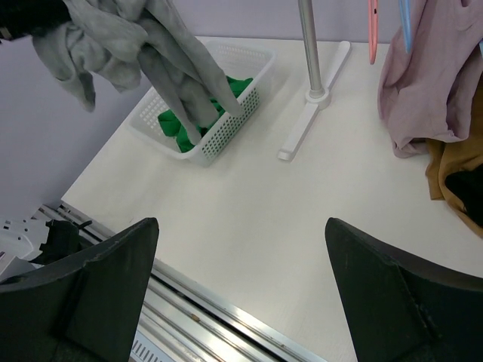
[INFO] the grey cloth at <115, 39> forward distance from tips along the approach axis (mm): 265
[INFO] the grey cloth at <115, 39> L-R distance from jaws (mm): 147 to the left
